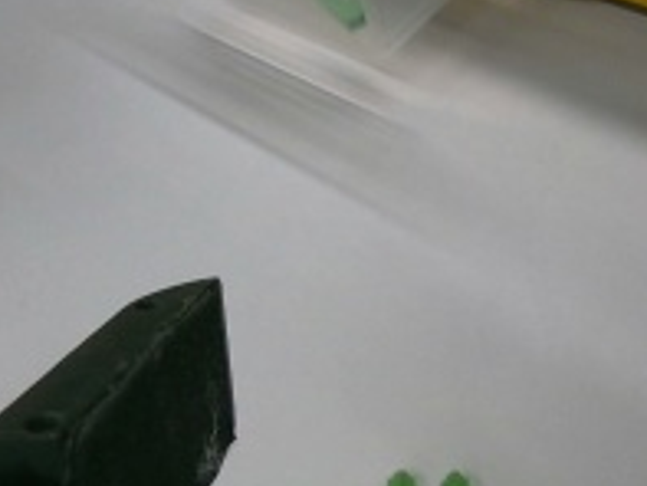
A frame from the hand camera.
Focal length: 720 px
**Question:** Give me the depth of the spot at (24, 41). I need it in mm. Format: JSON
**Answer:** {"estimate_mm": 333}

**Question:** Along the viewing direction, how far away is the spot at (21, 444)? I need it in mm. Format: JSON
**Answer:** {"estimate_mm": 66}

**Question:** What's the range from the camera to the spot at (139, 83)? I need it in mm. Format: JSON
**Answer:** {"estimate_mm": 295}

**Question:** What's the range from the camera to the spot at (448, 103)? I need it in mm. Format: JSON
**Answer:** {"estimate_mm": 244}

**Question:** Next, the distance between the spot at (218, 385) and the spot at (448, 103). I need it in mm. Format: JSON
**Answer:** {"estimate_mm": 173}

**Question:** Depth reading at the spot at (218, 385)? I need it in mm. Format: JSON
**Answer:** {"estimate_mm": 95}

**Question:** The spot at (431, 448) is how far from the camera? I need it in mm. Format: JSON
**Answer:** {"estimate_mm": 172}

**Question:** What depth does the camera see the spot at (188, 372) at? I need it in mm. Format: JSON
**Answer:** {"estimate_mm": 87}

